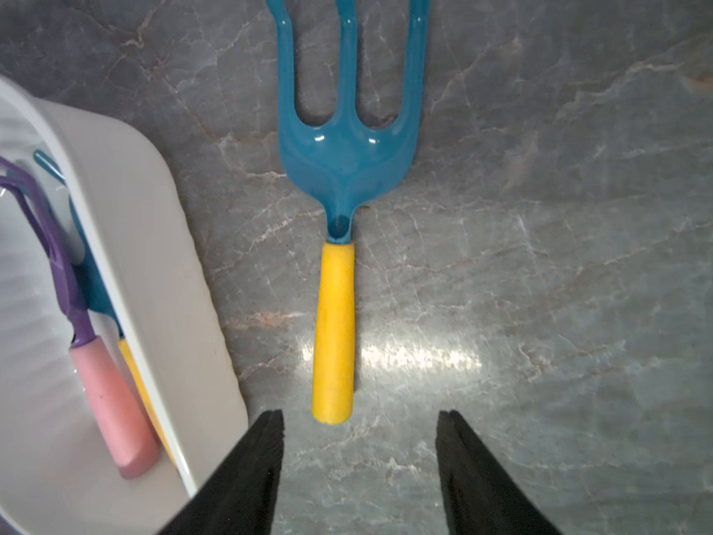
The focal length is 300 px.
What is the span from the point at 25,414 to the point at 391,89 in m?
0.30

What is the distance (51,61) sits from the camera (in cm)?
17.3

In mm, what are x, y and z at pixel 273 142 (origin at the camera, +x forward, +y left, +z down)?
(162, 45, -63)

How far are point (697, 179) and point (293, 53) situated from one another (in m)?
0.19

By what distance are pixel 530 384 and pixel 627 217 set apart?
9.3 centimetres

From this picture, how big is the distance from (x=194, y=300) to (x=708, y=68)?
25.5cm

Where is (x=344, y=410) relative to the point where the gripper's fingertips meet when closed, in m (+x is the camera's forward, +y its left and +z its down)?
(0.079, 0.007, 0.029)

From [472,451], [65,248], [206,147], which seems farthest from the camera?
[65,248]

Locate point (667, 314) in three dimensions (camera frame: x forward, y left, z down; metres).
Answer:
(0.148, -0.153, 0.022)

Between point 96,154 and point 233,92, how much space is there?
0.232 feet

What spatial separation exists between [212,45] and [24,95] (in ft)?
0.27

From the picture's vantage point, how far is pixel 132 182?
13.4 centimetres

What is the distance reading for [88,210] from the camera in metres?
0.11

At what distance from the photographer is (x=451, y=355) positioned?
0.17 metres

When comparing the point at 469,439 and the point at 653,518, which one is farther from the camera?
the point at 653,518

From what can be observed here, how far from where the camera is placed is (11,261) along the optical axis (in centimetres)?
19.7

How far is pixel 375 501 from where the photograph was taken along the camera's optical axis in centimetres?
21.7

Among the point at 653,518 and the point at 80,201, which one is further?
the point at 653,518

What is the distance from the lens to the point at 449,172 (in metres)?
0.15

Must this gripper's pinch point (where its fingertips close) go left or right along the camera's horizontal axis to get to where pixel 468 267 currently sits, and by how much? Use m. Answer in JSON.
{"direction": "right", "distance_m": 0.059}

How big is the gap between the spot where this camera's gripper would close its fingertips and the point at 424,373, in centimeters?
9.5

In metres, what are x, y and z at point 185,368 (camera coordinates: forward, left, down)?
(0.151, 0.086, 0.047)

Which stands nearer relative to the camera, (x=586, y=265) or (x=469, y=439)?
(x=469, y=439)

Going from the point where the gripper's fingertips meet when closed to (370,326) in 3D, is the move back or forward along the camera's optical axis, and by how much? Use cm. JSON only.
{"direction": "forward", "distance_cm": 8.4}

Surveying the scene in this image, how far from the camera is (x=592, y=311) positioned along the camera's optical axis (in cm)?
15.4

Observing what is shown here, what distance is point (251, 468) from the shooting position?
2.81 inches

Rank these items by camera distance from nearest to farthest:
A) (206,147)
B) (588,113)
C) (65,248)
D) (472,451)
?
(472,451)
(588,113)
(206,147)
(65,248)
